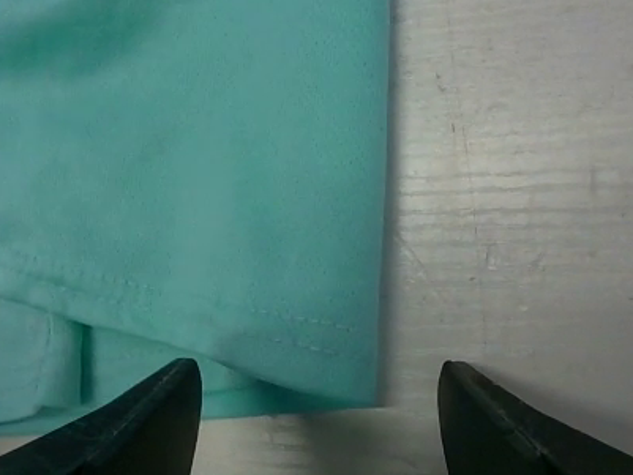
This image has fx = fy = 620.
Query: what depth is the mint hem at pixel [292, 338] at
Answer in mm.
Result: 157 mm
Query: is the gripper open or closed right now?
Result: open
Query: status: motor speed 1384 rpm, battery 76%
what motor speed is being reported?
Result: the motor speed is 1384 rpm.
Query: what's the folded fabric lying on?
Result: a pale surface with wood-like grain
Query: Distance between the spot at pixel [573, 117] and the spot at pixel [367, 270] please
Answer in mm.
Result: 59 mm
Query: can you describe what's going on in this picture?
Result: a folded piece of teal fabric with stitched edges, probably a garment, lies on a pale surface with wood-like grain. two dark gripper fingers reach in from the bottom, near the fabric's lower corner. nothing else is on the visible part of the surface.
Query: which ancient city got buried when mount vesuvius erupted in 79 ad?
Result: pompeii was buried by that eruption, along with nearby towns like herculaneum.
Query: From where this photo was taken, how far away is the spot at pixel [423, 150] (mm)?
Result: 154 mm
